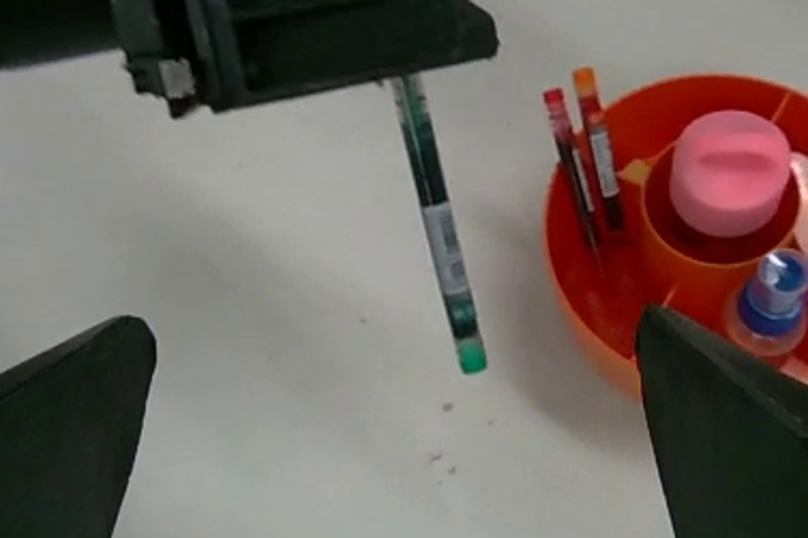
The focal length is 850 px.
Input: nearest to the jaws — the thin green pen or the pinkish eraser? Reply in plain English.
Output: the thin green pen
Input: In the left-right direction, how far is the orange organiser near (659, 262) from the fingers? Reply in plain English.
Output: Something like 4.1 in to the right.
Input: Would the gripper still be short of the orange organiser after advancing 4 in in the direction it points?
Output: yes
